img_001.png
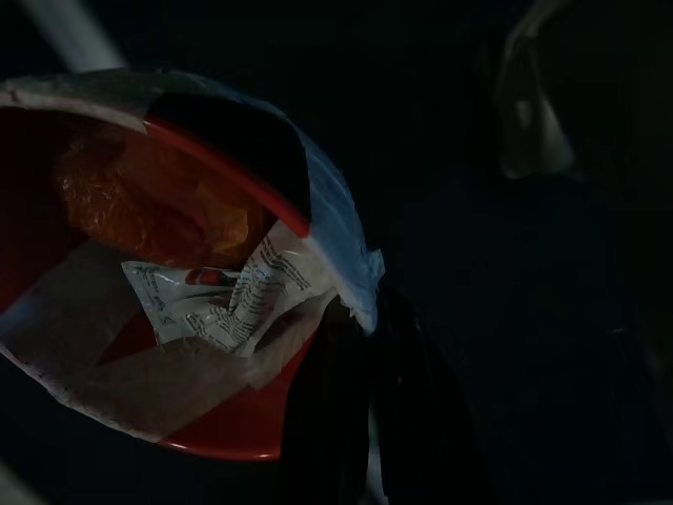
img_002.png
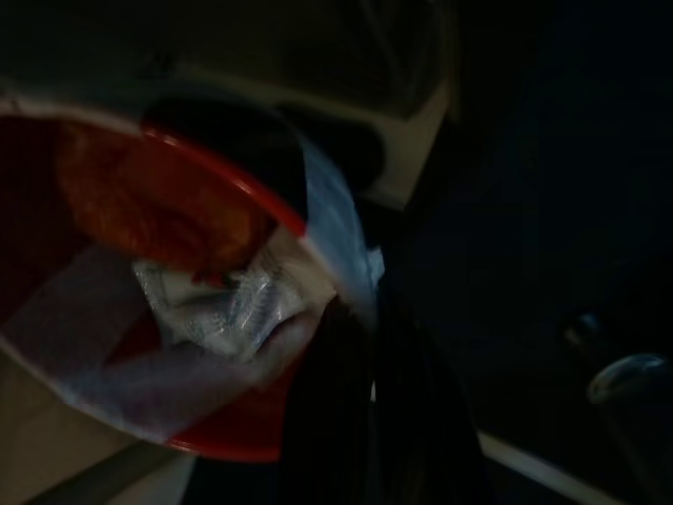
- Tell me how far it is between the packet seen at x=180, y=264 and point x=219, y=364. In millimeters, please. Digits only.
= 36
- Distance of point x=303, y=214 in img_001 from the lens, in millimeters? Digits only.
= 70
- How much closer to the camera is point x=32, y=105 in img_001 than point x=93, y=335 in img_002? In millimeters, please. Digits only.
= 67
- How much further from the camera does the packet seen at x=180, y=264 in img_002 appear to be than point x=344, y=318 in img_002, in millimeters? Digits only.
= 55
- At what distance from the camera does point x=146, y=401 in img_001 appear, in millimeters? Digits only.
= 134
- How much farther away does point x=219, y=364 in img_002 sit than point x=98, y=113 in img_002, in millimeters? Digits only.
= 74
